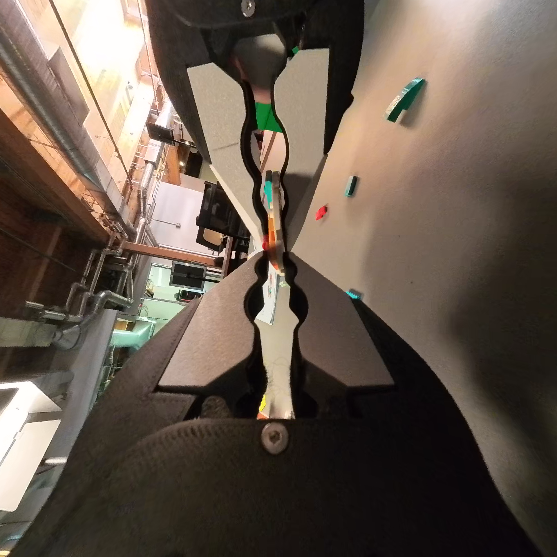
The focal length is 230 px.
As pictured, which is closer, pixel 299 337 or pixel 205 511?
pixel 205 511

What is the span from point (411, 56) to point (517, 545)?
23.3cm

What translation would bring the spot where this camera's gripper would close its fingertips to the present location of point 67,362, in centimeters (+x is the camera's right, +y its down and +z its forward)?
(-371.7, 149.2, 395.8)

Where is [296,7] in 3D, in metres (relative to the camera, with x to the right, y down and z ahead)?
(0.007, -0.108, 0.093)

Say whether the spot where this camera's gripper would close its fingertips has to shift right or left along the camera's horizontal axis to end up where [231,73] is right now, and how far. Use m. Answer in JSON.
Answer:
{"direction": "left", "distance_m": 0.022}

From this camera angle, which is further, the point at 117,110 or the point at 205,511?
the point at 117,110

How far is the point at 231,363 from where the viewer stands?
70mm

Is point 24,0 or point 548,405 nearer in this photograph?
point 548,405

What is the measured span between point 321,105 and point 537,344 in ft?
0.413

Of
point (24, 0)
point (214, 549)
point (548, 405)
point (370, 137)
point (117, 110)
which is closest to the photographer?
point (214, 549)

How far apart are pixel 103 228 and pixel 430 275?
5469 millimetres

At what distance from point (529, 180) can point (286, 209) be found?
0.102 m

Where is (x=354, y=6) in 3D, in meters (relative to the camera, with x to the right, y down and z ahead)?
(0.031, -0.109, 0.094)

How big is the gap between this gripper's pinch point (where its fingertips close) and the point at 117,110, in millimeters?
6695

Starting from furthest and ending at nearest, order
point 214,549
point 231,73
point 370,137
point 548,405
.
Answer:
point 370,137 > point 231,73 > point 548,405 > point 214,549

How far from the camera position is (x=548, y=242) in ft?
0.246

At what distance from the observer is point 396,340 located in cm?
7.8

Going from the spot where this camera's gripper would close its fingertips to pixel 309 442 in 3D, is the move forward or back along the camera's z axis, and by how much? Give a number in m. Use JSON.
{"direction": "back", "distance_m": 0.103}

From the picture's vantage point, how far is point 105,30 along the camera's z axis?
402.9 cm

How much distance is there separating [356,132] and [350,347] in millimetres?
211

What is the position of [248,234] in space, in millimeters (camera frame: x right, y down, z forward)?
(-291, -427, 2285)

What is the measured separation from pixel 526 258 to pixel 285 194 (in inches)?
4.25

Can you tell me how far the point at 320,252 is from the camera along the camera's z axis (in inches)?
9.36

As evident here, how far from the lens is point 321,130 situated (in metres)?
0.117

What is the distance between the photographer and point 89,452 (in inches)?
2.01

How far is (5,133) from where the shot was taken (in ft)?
7.296

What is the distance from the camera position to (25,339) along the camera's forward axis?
2.913 m
